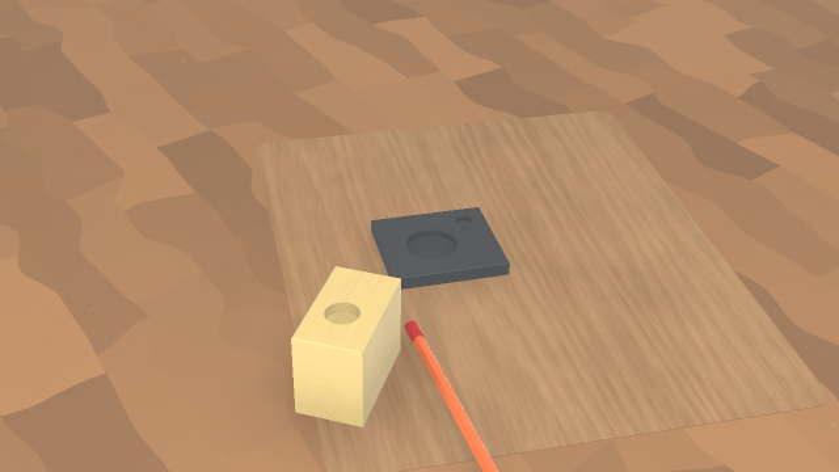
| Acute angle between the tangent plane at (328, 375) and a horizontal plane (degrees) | 90 degrees |
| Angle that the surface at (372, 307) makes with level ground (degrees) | 0 degrees |
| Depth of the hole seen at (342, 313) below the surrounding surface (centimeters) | 0.6 centimeters |
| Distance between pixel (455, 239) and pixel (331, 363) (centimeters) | 16.7 centimeters |
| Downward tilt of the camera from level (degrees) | 34 degrees |
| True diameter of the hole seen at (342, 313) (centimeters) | 1.8 centimeters |
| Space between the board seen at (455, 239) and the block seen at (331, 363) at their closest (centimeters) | 5.0 centimeters |
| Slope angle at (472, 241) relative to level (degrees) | 0 degrees |
